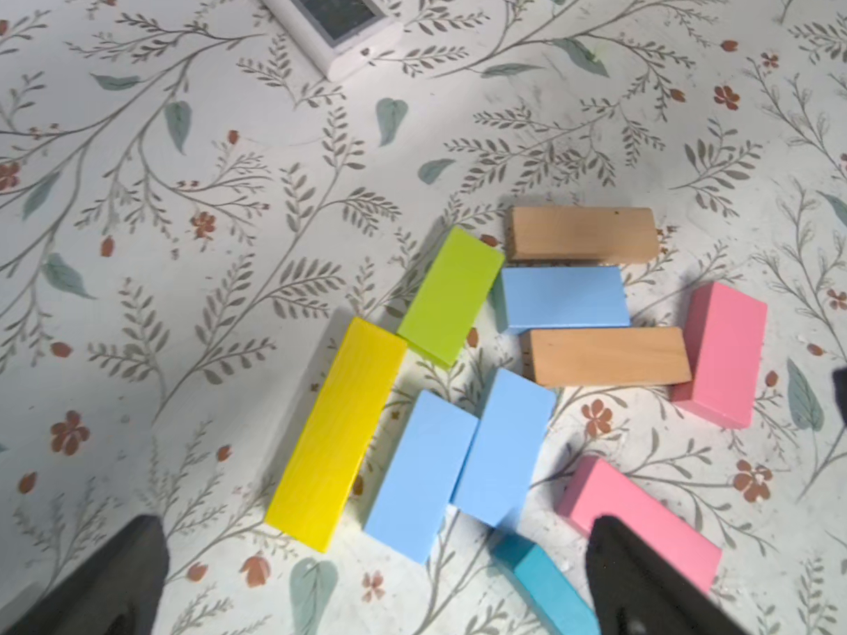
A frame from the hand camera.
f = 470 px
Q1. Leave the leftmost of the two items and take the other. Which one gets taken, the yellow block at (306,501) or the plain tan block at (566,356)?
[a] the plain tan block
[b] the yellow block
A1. a

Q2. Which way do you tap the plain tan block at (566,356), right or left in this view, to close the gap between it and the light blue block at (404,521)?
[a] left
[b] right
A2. a

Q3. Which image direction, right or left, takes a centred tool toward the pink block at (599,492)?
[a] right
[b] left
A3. a

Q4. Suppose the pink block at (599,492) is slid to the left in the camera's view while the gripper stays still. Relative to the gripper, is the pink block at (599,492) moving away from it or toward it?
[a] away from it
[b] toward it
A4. b

